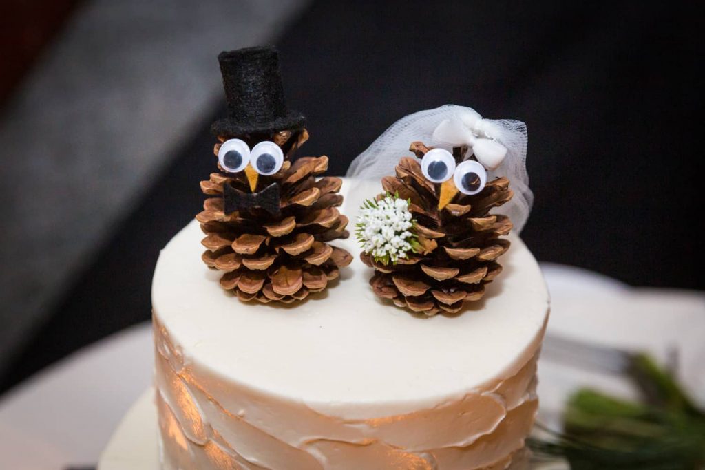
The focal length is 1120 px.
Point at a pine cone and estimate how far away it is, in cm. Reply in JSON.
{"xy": [443, 242], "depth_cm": 44.0}
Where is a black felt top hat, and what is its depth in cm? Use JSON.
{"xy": [254, 93], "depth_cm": 43.3}
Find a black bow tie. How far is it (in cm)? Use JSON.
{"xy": [252, 199], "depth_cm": 43.4}
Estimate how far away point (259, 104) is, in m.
0.43
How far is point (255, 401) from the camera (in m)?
0.42
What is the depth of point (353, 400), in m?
0.41
